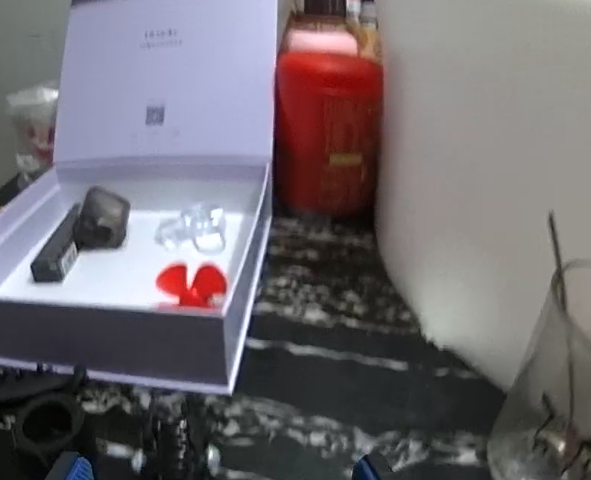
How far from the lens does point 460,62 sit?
9.83 inches

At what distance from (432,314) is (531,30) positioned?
19.8 cm

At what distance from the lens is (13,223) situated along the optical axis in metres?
0.350

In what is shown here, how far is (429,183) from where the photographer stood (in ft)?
0.987

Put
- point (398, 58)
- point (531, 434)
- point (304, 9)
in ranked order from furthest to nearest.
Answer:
point (304, 9), point (398, 58), point (531, 434)

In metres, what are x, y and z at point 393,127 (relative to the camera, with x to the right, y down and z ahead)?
(0.078, -0.090, 0.351)

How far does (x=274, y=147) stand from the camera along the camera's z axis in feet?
1.448

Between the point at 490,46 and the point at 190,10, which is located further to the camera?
the point at 190,10

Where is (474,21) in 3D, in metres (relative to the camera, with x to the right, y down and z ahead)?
(0.104, -0.128, 0.229)

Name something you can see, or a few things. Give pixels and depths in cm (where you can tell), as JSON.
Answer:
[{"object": "open lilac box", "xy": [98, 342], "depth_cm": 24.1}, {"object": "black ring", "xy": [44, 422]}, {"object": "drinking glass", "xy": [583, 394]}]

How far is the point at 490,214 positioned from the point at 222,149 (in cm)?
25.0

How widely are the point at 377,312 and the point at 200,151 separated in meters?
0.216

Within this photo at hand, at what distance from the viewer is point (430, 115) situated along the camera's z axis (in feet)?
0.947

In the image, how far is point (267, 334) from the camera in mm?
300

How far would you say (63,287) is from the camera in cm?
33.1

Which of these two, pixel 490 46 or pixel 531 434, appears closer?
pixel 531 434

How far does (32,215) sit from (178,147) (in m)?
0.152

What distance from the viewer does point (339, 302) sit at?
13.19 inches
